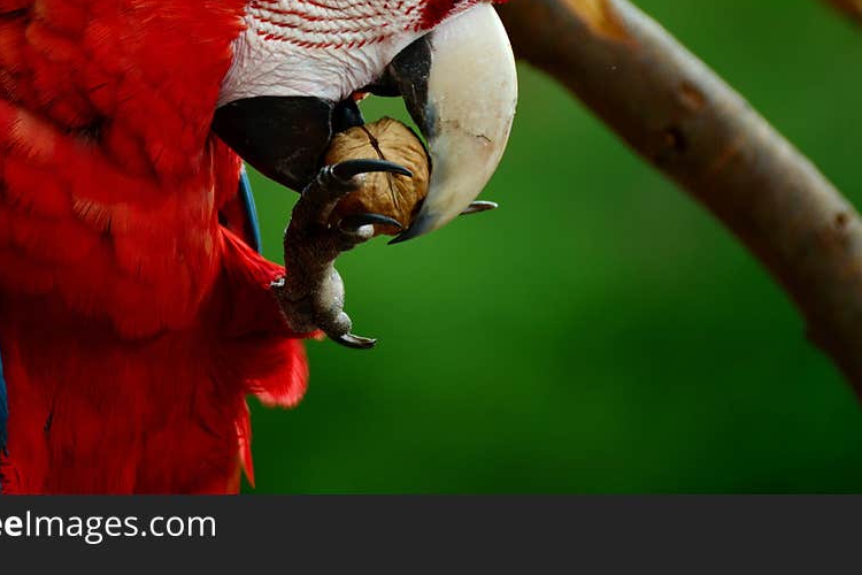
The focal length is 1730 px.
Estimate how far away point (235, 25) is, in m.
0.565
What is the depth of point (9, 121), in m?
0.561
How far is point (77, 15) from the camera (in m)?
0.554
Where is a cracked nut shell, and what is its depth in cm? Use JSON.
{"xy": [383, 183], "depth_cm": 56.3}
